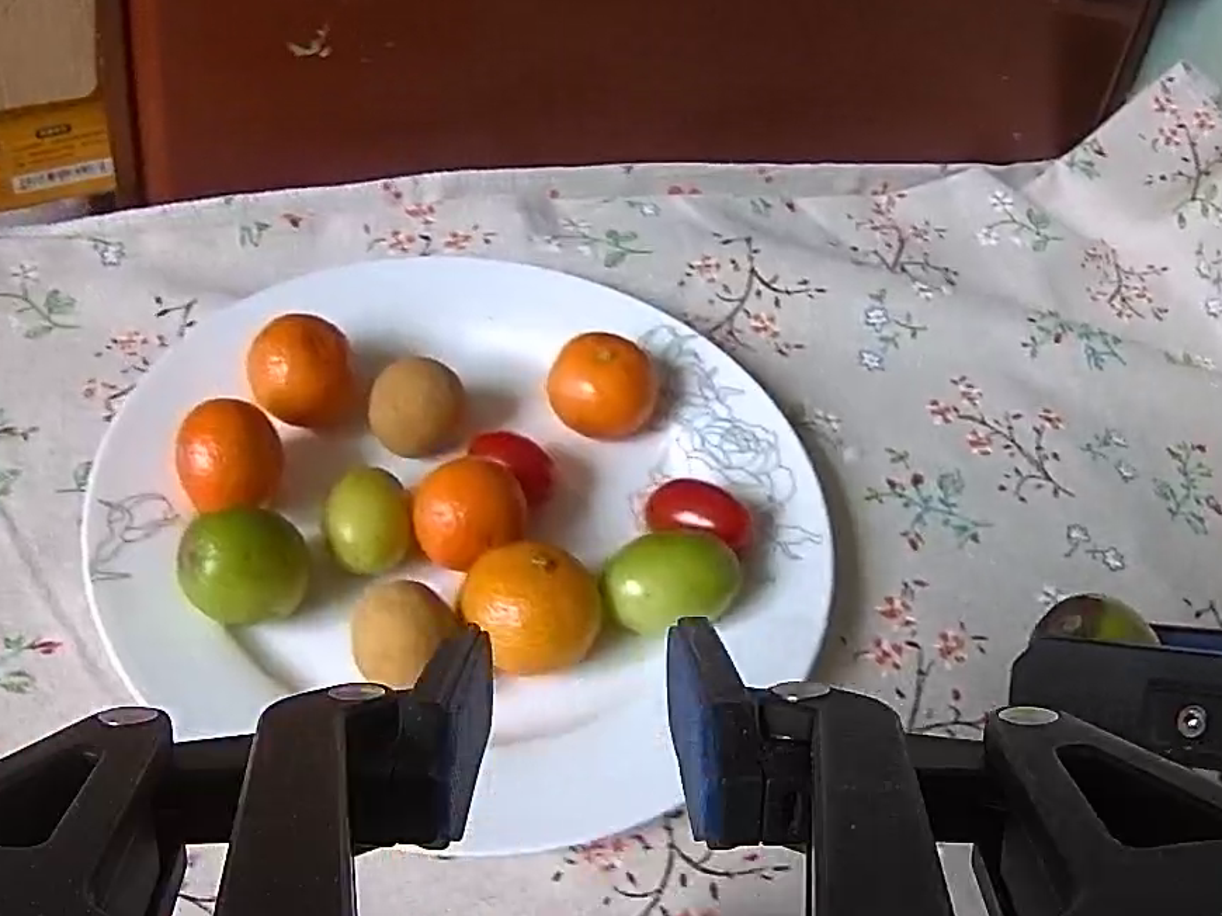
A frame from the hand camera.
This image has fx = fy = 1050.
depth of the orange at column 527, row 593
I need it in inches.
9.7 inches
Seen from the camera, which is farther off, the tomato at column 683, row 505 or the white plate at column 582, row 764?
The tomato
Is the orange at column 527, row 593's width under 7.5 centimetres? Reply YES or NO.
YES
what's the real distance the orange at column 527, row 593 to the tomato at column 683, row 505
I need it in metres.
0.058 metres
